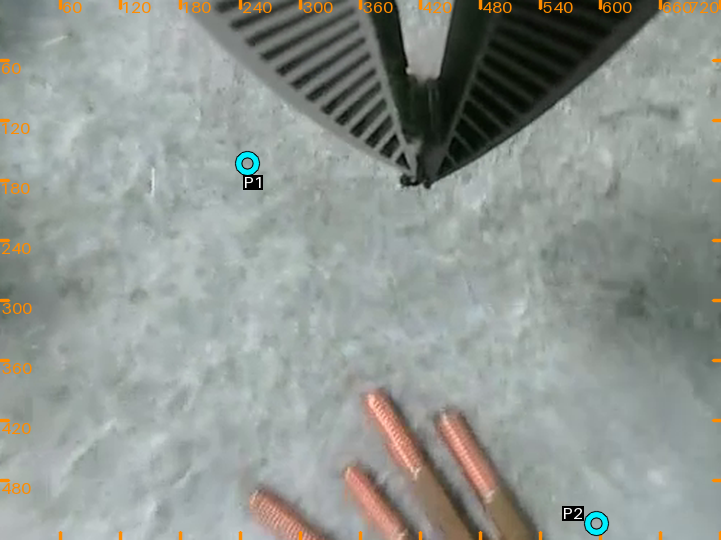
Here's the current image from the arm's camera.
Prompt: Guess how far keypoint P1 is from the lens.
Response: It's about 21.1 centimetres away.

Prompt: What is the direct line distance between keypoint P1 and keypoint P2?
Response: 16.4 centimetres or so.

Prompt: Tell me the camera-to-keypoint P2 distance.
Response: Close to 21.2 centimetres.

